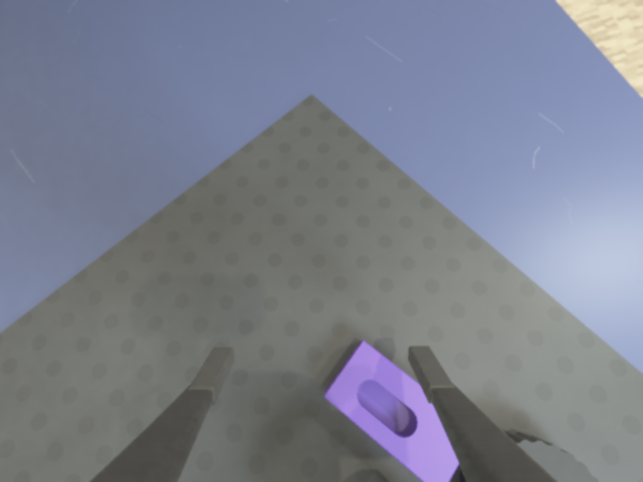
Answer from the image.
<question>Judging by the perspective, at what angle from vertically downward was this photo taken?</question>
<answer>19°</answer>
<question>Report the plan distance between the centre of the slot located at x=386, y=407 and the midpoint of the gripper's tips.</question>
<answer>4.0 centimeters</answer>
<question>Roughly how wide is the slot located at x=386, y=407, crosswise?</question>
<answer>1.4 centimeters</answer>
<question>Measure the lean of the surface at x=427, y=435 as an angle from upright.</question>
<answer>90°</answer>
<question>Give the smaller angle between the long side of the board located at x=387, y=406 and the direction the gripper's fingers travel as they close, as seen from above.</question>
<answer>38°</answer>
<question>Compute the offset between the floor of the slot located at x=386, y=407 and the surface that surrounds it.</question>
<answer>0.8 centimeters</answer>
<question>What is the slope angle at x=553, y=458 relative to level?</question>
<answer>0°</answer>
